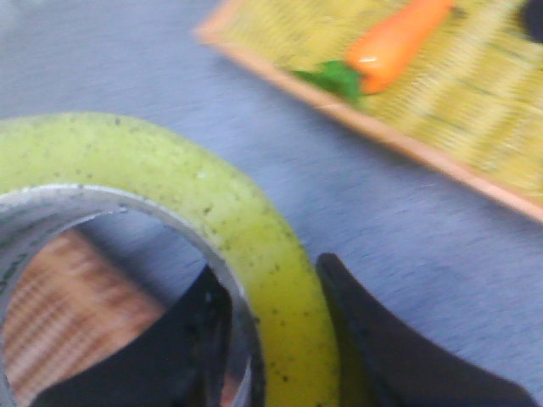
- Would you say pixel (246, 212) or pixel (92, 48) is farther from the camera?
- pixel (92, 48)
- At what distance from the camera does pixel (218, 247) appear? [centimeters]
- approx. 8.8 cm
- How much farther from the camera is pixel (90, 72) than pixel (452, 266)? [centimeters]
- approx. 9.9 cm
